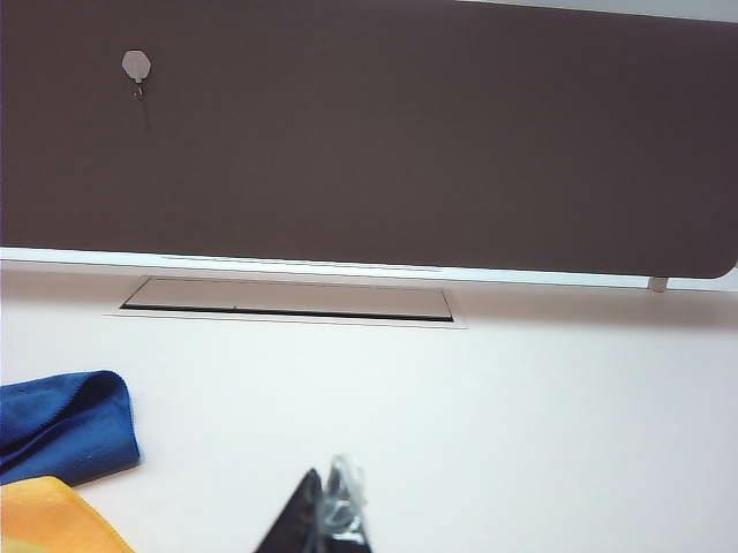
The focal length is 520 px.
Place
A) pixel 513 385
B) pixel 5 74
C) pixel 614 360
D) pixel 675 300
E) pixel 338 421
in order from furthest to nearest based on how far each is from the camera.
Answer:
pixel 675 300 > pixel 5 74 > pixel 614 360 > pixel 513 385 > pixel 338 421

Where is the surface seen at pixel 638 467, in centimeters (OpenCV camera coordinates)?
(19.3, 14.2, 38.8)

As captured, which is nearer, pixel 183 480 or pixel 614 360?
pixel 183 480

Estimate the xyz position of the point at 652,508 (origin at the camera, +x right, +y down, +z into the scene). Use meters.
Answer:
(0.183, 0.155, 0.349)

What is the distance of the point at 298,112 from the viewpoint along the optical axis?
62.9cm

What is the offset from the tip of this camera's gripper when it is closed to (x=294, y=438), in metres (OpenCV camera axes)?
(-0.052, 0.085, 0.297)

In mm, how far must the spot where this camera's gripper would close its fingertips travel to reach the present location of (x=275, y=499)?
268

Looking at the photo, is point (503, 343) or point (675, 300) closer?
point (503, 343)

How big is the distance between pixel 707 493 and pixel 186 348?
445 millimetres

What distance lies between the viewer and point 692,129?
0.655 meters

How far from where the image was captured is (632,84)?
632 mm

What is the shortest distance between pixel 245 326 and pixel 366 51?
342 mm

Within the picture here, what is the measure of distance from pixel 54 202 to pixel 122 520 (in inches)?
19.22

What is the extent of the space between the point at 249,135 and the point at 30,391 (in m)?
0.366

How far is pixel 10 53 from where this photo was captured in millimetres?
592

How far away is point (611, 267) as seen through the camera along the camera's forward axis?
0.726 metres

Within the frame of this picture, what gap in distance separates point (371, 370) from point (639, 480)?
231 mm

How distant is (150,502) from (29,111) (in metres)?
0.516

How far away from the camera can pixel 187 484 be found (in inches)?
13.51

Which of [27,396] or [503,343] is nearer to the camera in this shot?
[27,396]

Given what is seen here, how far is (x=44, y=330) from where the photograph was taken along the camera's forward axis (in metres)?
0.524

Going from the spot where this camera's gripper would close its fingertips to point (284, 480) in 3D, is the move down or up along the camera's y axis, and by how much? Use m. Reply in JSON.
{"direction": "down", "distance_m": 0.101}

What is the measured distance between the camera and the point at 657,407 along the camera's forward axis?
466 mm

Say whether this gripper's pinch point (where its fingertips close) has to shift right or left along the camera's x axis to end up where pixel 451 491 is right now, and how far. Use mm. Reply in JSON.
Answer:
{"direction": "right", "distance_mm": 60}

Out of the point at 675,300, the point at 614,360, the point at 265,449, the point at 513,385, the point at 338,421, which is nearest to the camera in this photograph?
the point at 265,449

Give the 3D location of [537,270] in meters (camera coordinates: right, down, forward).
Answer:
(0.223, -0.006, 0.722)

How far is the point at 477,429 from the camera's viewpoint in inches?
16.46
